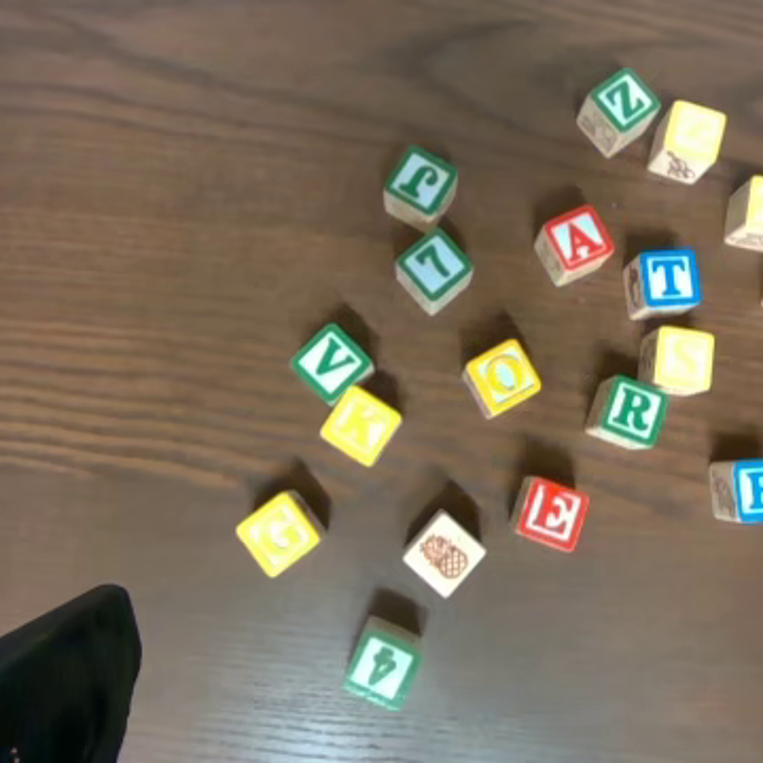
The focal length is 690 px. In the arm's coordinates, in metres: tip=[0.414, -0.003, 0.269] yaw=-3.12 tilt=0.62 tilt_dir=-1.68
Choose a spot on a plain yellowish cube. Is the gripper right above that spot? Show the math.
Plain yellowish cube: at (280, 530)
Going straight down, the gripper lands at: (412, 526)
Error right in the image ≈ -0.064 m
Error up in the image ≈ -0.001 m
Image right, in the arm's axes = (cos(yaw), sin(yaw)) = (cos(-3.12), sin(-3.12)) = (-1.000, -0.022)
Image up, in the arm's axes = (-sin(yaw), cos(yaw)) = (0.022, -1.000)
Move = error right × image right + error up × image up = -0.064 × (-1.000, -0.022) + (-0.001) × (0.022, -1.000) = (0.064, 0.002) m
Goal = tip + move = (0.414, -0.003) + (0.064, 0.002) = (0.478, -0.001) m
Distance to move = √(0.064² + 0.002²) = 0.064 m
Lined up (within 0.02 m)? 0.064 ≥ 0.02, so no
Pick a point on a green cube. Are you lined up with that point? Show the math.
Green cube: at (333, 363)
Going straight down, the gripper lands at: (412, 526)
Error right in the image ≈ -0.041 m
Error up in the image ≈ 0.081 m
Image right, in the arm's axes = (cos(yaw), sin(yaw)) = (cos(-3.12), sin(-3.12)) = (-1.000, -0.022)
Image up, in the arm's axes = (-sin(yaw), cos(yaw)) = (0.022, -1.000)
Move = error right × image right + error up × image up = -0.041 × (-1.000, -0.022) + 0.081 × (0.022, -1.000) = (0.043, -0.080) m
Goal = tip + move = (0.414, -0.003) + (0.043, -0.080) = (0.457, -0.083) m
Distance to move = √(0.043² + (-0.080)²) = 0.091 m
Lined up (within 0.02 m)? 0.091 ≥ 0.02, so no
